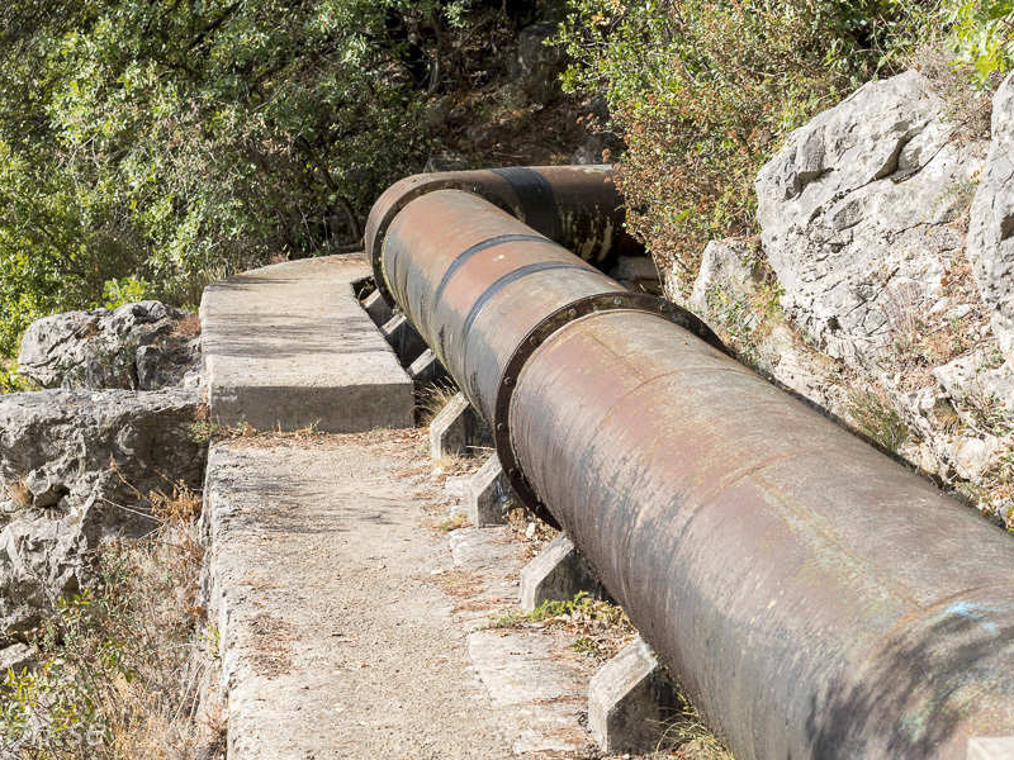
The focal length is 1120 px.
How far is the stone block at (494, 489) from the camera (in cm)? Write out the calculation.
Edge pixels: (494, 451), (494, 525)
Real size ≈ 34.9 cm
Size in pixels = 525 − 451 = 74 px
Depth = focal length × real size / size in pixels = 1120 × 34.9 / 74 = 528.2 cm
